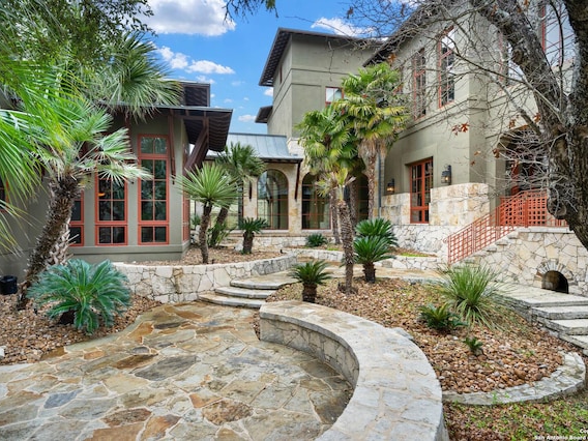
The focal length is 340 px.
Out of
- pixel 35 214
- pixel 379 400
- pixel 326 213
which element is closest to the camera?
pixel 379 400

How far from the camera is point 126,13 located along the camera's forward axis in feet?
10.8

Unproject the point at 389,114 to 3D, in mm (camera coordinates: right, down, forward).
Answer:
(3391, -3758, 12160)

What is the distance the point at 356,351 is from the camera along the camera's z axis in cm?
361

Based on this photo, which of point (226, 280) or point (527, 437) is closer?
point (527, 437)

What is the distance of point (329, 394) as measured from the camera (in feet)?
11.7

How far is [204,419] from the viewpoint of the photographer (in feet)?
10.0

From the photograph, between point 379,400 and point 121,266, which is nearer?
point 379,400

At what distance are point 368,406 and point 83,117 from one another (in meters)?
5.62

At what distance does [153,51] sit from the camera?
7064mm

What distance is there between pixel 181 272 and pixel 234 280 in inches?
48.9

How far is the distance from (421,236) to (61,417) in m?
11.6

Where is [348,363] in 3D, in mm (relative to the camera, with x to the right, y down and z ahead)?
(613, 1614, 3867)

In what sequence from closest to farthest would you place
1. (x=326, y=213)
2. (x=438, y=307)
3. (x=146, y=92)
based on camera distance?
1. (x=438, y=307)
2. (x=146, y=92)
3. (x=326, y=213)

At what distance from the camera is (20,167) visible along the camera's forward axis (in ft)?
9.32

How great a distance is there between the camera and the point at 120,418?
3.08 m

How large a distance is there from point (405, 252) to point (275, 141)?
8436 mm

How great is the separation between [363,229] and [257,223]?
148 inches

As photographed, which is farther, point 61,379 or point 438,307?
point 438,307

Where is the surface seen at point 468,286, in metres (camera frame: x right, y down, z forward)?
(2.75, 1.04, 5.42)

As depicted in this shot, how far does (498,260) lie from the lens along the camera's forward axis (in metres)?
8.66

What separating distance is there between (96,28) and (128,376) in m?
3.68

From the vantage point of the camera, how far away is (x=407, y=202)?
13801 mm
